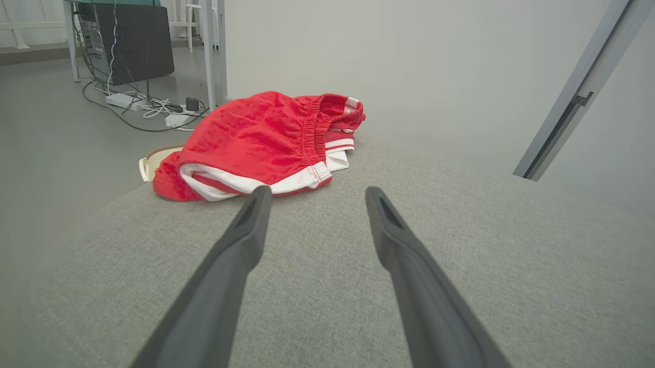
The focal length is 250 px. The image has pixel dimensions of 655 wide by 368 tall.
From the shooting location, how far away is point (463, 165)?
0.415 m

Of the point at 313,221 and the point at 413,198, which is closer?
the point at 313,221

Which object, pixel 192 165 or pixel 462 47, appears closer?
pixel 192 165

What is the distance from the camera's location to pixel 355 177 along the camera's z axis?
0.329 m

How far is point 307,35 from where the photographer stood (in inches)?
29.19

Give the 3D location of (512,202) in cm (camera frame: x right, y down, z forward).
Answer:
(24.7, 3.4, 32.4)

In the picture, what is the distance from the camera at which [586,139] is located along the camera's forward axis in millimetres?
591

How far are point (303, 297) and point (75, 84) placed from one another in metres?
2.372

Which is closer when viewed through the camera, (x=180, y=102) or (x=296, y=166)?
(x=296, y=166)

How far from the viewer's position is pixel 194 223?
237mm

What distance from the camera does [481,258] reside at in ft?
0.768

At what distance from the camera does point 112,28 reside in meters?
1.425

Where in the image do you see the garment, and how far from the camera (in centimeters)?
(260, 137), 32.5 centimeters

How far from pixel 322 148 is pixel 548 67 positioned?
24.09 inches

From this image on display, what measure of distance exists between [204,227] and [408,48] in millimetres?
665

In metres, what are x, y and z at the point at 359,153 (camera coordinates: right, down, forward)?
(0.053, -0.037, 0.395)

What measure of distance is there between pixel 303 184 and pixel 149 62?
197.7cm

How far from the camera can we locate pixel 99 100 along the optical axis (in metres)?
1.460
